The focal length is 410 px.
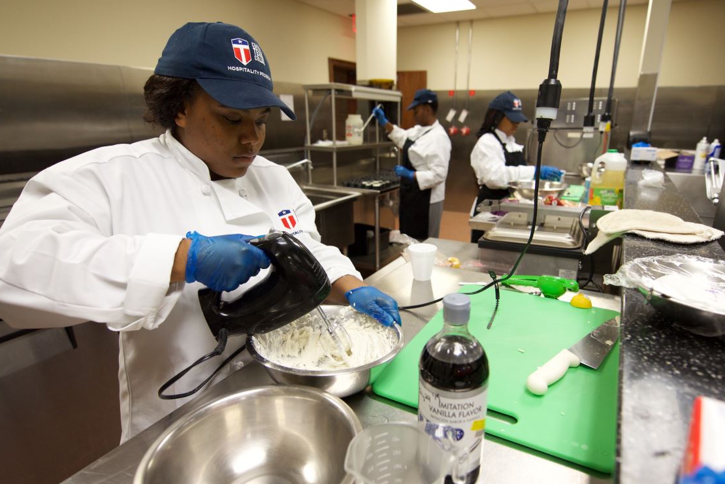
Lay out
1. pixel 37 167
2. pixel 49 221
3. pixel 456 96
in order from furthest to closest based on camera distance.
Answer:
pixel 456 96 > pixel 37 167 > pixel 49 221

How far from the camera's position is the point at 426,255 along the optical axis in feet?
4.42

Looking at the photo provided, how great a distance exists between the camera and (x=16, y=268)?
2.70ft

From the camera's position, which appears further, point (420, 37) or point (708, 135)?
point (420, 37)

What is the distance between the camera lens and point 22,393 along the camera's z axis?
150 centimetres

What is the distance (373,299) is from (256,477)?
0.47 metres

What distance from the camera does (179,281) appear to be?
98cm

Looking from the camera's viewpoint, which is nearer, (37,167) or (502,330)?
(502,330)

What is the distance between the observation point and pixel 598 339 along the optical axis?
859mm

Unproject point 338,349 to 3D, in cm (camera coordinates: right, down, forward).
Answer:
(-5, 24, 91)

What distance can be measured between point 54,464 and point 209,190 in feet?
4.21

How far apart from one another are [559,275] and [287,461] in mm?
1226

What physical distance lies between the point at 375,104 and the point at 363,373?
4329 mm

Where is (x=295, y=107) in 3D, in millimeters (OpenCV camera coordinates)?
(-696, -1468, 4558)

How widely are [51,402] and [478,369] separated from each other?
169 cm

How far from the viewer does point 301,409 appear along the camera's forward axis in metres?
0.69

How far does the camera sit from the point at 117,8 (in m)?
3.38

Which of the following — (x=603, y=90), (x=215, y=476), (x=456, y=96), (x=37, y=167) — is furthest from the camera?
(x=456, y=96)

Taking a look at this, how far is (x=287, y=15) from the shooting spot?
4.81 metres

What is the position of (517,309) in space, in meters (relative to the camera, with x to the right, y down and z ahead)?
(0.43, 0.19, 1.07)

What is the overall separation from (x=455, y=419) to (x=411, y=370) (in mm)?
323

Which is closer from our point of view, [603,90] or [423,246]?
[423,246]

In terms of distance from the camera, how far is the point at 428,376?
21.7 inches
